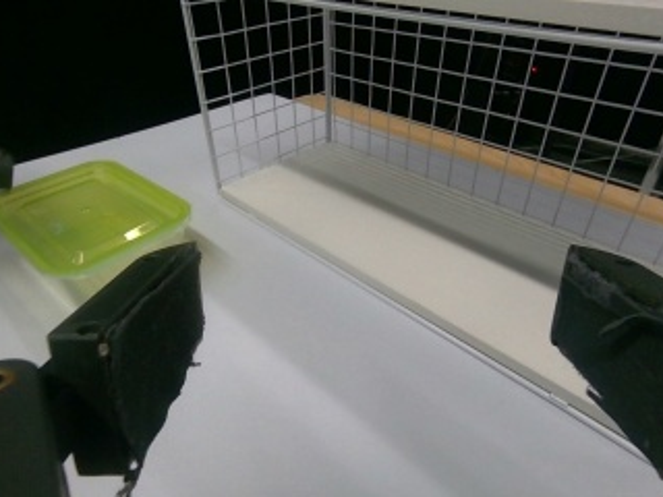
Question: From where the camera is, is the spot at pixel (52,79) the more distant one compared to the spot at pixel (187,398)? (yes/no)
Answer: Yes

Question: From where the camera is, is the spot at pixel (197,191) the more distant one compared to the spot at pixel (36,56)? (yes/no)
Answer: No

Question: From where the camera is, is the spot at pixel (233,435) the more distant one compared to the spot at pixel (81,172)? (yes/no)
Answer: No

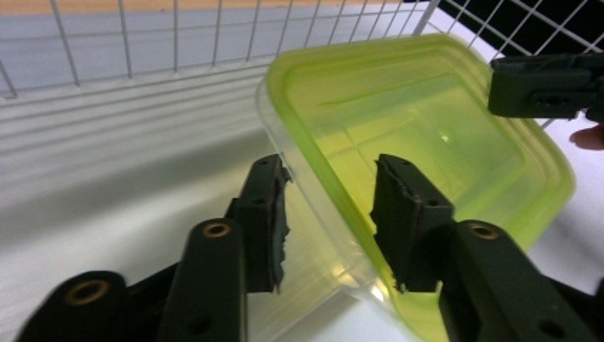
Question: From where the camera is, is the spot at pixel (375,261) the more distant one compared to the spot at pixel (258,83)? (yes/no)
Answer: No

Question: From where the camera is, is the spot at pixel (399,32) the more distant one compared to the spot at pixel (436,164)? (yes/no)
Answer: Yes

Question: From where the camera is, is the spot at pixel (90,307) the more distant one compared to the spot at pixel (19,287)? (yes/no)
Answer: No

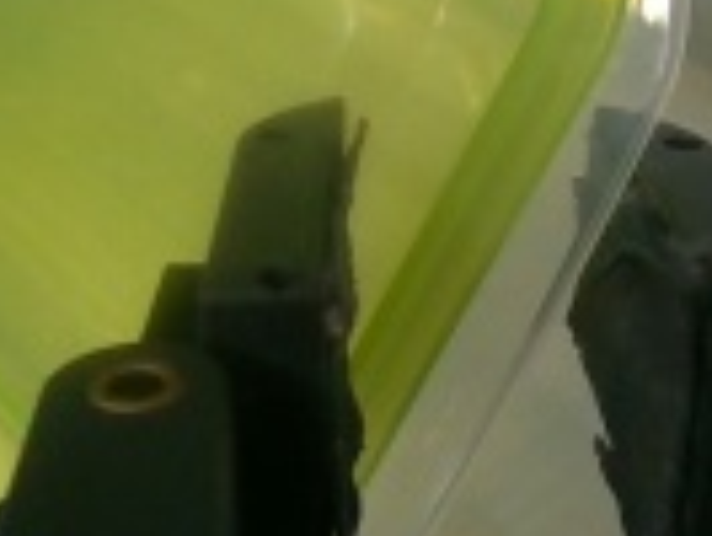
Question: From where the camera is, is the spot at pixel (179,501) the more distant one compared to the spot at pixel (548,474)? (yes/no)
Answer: No

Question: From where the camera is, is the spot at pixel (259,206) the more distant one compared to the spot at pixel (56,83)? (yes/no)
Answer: No

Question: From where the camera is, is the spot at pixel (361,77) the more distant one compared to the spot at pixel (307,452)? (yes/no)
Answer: Yes

